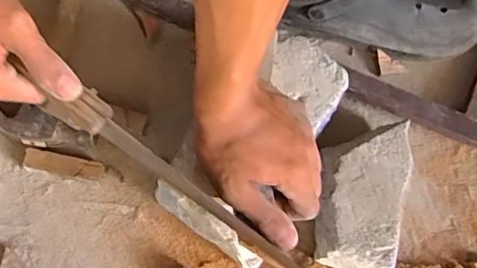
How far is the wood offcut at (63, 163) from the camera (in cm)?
50.5
